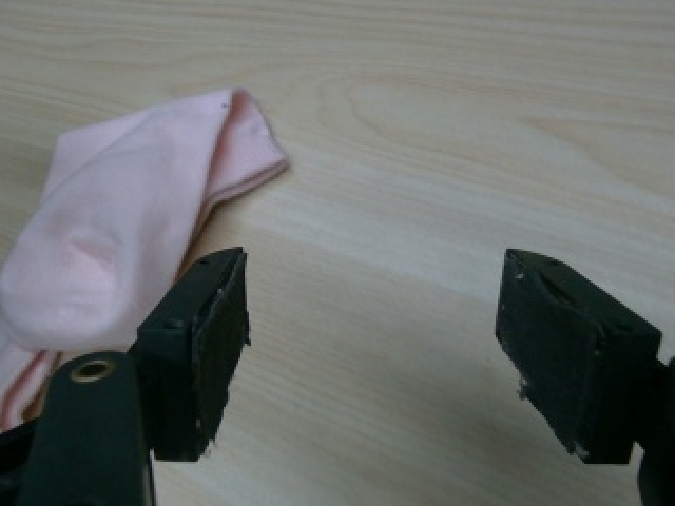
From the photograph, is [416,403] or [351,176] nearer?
[416,403]

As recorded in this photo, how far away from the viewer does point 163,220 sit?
0.546 feet

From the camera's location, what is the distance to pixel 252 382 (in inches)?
5.62

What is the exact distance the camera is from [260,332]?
0.491ft

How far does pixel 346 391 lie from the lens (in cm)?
13.5

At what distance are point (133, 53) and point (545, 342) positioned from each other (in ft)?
0.790

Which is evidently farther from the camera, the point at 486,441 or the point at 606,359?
the point at 486,441

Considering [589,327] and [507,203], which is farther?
[507,203]

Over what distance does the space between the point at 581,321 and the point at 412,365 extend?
72mm

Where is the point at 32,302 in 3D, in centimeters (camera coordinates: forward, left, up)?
(16.3, 11.0, -1.8)

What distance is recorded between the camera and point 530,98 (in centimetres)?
16.6

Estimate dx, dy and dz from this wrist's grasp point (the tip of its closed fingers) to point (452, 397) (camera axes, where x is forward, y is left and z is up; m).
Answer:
(0.016, -0.024, -0.034)

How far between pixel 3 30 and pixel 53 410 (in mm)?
317

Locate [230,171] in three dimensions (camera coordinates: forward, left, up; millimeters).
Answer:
(181, 42, 32)

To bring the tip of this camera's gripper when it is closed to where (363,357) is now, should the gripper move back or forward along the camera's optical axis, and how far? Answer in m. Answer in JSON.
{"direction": "forward", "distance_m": 0.026}

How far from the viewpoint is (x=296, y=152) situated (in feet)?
0.589

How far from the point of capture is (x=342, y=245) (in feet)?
0.514

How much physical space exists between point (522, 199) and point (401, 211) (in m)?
0.039

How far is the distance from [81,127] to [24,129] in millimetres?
37

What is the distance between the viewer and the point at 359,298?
0.483 feet

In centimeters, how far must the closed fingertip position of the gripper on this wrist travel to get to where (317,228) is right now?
5.4

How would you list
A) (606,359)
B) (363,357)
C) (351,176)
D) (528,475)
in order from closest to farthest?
(606,359) < (528,475) < (363,357) < (351,176)

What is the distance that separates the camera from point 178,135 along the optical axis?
0.183m

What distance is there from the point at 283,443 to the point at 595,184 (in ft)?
0.411

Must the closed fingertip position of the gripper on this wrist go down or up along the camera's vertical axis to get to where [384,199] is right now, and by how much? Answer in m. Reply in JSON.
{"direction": "up", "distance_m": 0.025}

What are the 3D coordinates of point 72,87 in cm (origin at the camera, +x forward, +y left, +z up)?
(23.2, 13.6, 8.5)

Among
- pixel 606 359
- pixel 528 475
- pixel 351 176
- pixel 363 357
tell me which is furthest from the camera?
pixel 351 176
